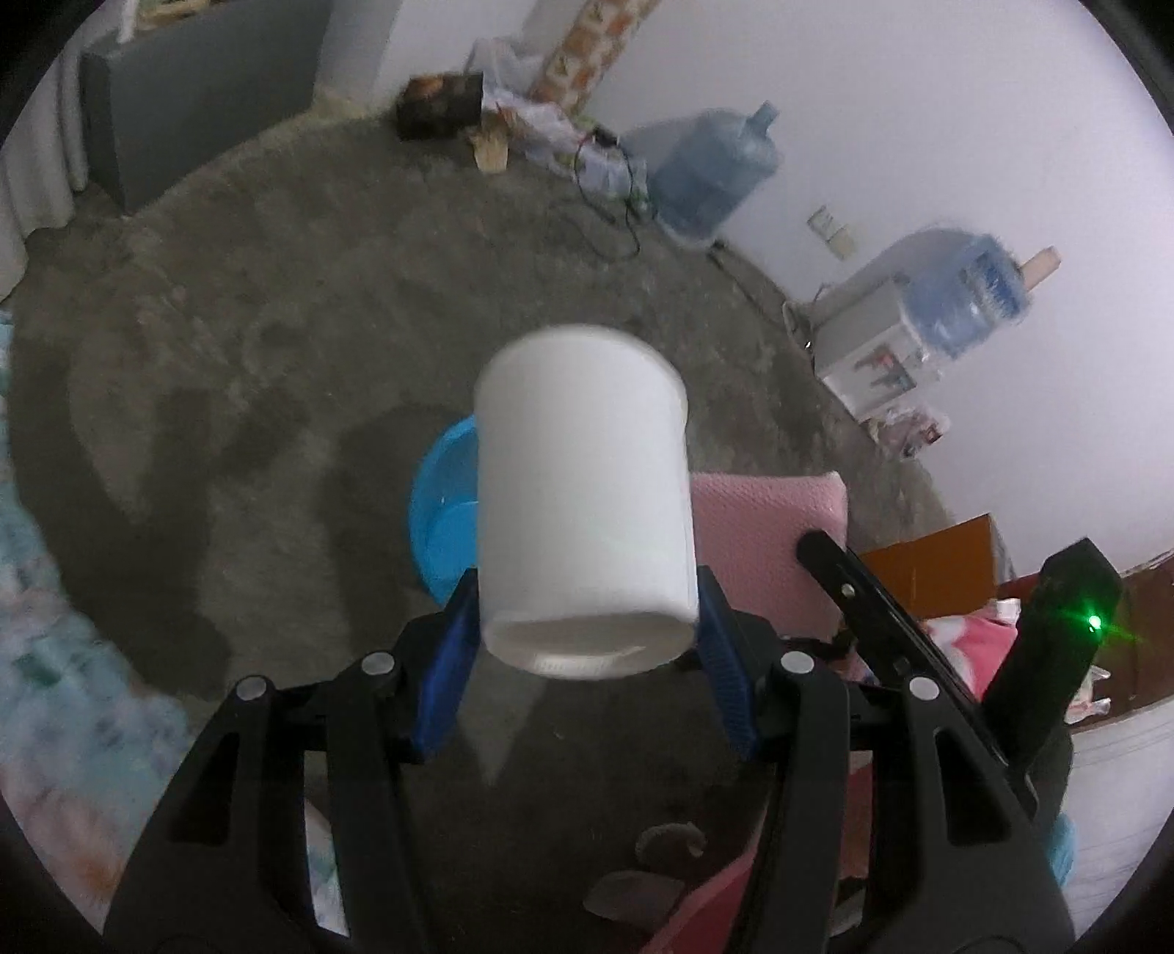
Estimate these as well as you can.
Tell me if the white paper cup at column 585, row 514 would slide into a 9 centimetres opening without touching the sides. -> yes
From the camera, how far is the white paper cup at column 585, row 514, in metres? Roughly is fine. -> 0.09
